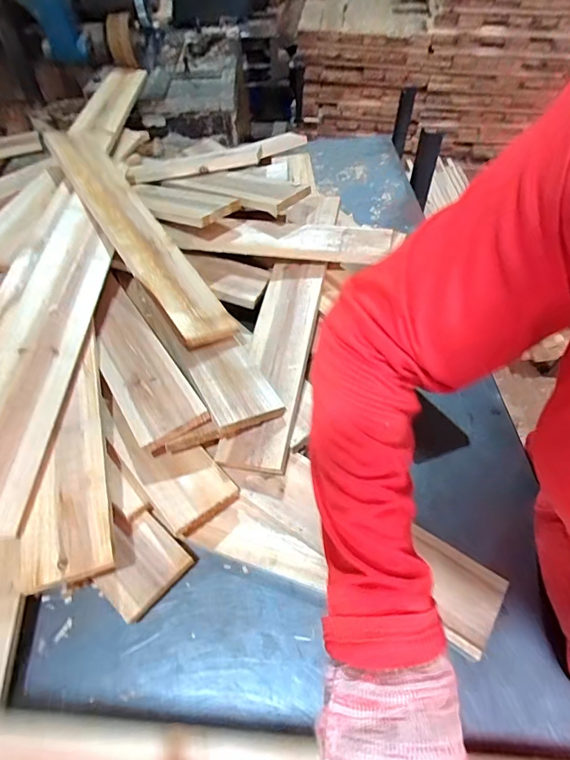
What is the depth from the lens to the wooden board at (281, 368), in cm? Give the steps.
Edge pixels: (294, 264), (247, 471)
Actual size parallel to the image plane ≈ 27.6 cm
Size in the image = √((294 − 247)² + (471 − 264)²) = 212 px
Focal length ≈ 430 px
Distance from the camera = focal length × actual size ÷ size in the image = 430 × 27.6 ÷ 212 = 56.0 cm
